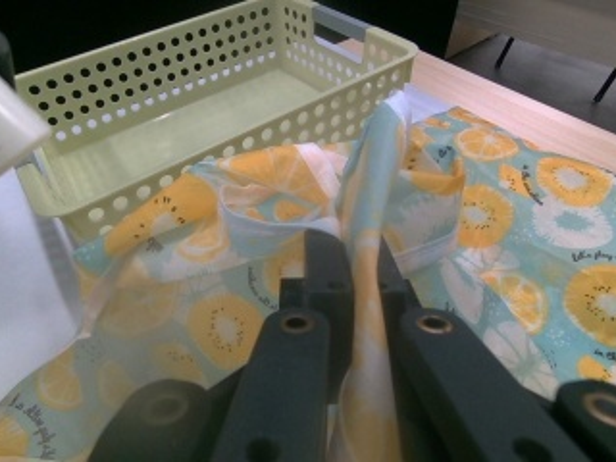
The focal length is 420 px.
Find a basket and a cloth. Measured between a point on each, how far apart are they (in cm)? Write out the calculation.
Basket: pixel (230, 83), depth ≈ 47.0 cm
Cloth: pixel (541, 245), depth ≈ 26.8 cm
Difference across the image ≈ 29.3 cm
Depth difference = 47.0 - 26.8 = 20.2 cm
Distance = √(difference across the image² + depth difference²) = √(29.3² + 20.2²) = 35.6 cm
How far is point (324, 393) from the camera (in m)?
0.055
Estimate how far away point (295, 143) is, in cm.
30.4
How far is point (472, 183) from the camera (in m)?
0.303
